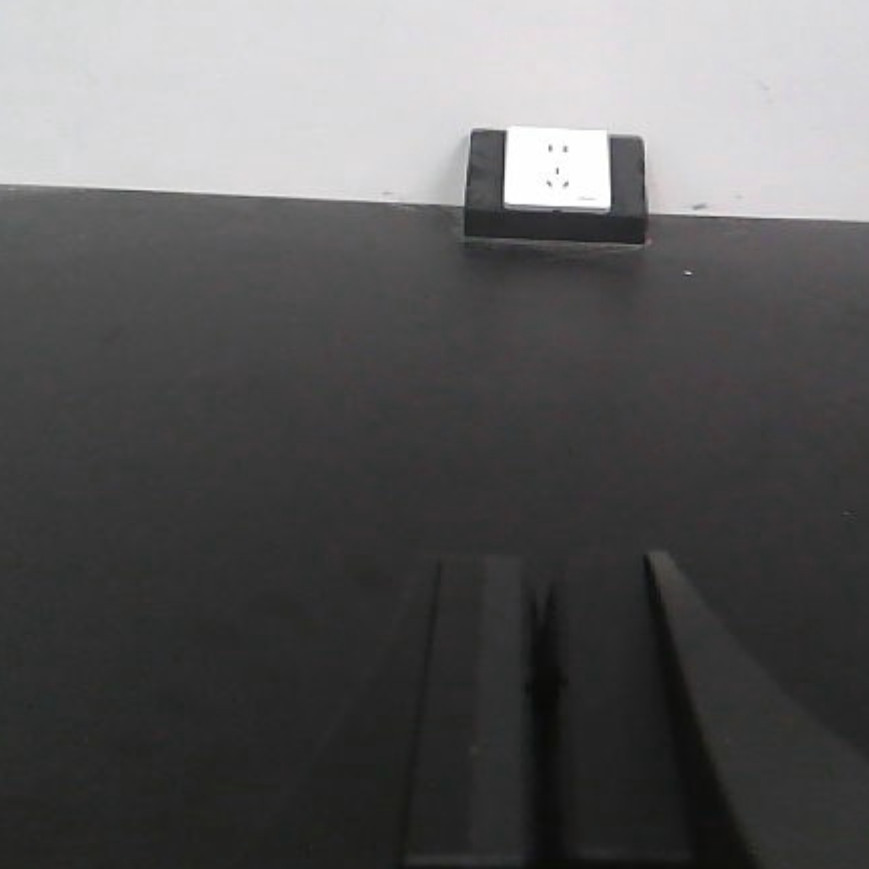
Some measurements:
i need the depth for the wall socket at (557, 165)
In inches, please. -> About 31.2 in from the camera.
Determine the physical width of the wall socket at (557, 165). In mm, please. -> I'd put it at 83 mm.
